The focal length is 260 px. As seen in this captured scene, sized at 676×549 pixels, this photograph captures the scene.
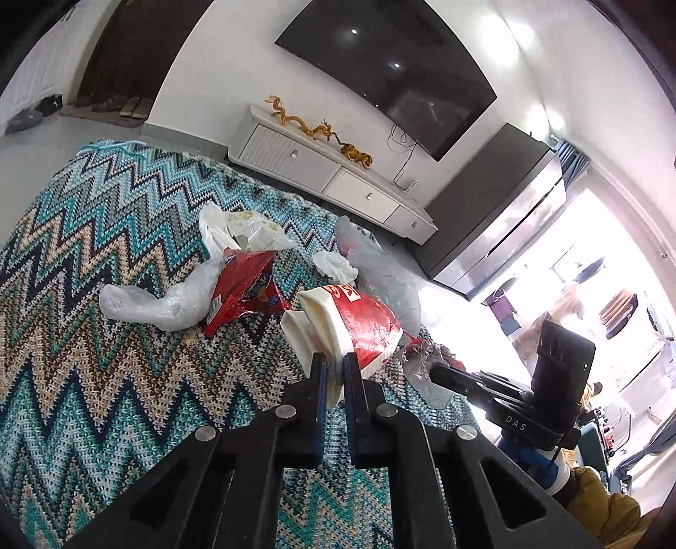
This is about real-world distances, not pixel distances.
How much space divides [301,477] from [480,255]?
8.202 feet

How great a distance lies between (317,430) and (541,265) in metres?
4.52

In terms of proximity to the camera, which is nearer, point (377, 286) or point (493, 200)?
point (377, 286)

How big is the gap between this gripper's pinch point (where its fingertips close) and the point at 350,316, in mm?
25

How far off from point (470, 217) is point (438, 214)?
349 mm

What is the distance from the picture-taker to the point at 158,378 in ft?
0.47

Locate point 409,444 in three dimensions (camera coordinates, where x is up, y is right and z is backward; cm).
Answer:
(-4.3, 2.2, -6.4)

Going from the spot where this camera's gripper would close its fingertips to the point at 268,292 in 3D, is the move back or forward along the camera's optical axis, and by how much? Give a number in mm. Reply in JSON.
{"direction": "forward", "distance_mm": 85}

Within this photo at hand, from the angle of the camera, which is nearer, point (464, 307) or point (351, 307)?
point (351, 307)

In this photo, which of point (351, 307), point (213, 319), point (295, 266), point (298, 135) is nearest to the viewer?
point (351, 307)

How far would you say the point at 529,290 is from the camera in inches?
131.00

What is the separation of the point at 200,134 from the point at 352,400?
173.1 cm

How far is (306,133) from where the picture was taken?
134.4cm

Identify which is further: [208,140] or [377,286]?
[208,140]

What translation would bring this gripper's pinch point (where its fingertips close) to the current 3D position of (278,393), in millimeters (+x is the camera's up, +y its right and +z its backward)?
(-47, -46, -70)

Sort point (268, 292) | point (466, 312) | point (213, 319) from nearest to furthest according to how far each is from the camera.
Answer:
1. point (213, 319)
2. point (268, 292)
3. point (466, 312)

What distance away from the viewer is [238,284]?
0.620 feet

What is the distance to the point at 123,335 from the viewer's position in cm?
14.1

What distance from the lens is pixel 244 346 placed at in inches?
8.26

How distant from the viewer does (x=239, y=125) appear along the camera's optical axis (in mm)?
1261

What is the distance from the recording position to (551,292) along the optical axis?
303.6 cm

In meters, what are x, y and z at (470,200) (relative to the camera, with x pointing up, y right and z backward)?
(0.830, 1.215, -1.973)

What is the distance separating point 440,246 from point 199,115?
2.14 metres

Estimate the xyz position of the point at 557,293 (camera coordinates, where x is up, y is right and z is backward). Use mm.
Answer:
(18, 3490, -2953)

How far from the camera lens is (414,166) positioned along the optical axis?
6.271 feet

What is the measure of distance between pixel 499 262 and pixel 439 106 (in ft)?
5.73

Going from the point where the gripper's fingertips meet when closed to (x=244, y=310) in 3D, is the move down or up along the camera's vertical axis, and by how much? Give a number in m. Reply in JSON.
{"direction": "up", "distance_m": 0.021}
